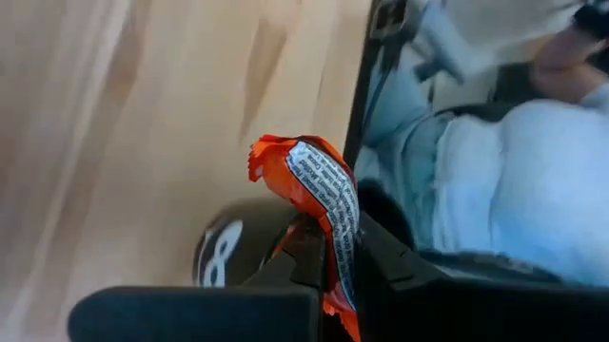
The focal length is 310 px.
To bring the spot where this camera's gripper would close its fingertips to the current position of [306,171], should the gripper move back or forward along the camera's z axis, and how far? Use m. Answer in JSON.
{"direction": "back", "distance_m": 0.024}

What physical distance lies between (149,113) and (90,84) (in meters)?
0.04

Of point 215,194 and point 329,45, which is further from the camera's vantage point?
point 329,45

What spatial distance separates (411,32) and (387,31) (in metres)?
0.03

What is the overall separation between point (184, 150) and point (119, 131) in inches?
1.78

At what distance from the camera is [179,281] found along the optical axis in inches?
9.30

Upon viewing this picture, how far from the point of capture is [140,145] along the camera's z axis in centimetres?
21.8

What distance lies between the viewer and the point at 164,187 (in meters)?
0.23

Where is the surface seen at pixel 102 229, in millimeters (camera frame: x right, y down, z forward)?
(-136, 37, 204)

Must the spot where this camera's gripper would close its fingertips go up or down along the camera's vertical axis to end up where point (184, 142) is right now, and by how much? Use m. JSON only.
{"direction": "up", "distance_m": 0.043}

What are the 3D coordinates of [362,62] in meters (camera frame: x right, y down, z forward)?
(0.066, -0.133, 0.367)

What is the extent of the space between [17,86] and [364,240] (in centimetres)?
21.7

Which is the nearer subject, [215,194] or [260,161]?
[260,161]

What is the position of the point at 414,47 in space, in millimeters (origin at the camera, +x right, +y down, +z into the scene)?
(125, -147, 355)

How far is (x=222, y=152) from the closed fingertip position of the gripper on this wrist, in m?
0.17

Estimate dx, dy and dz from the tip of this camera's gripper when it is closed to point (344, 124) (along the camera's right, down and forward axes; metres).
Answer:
(0.033, -0.074, 0.240)

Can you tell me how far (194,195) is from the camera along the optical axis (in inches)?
9.56

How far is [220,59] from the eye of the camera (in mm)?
255

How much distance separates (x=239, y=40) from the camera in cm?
26.6

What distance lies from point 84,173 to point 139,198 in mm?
37

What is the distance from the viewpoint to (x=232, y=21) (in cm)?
26.1

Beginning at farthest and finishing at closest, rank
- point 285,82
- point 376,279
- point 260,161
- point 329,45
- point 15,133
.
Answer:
point 329,45 > point 285,82 > point 15,133 > point 260,161 > point 376,279

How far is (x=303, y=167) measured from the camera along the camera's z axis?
85 mm

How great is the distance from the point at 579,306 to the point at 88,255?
0.24m

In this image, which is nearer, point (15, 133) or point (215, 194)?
point (15, 133)

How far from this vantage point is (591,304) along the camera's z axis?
1.40 inches

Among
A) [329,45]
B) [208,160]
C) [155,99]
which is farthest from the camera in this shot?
[329,45]
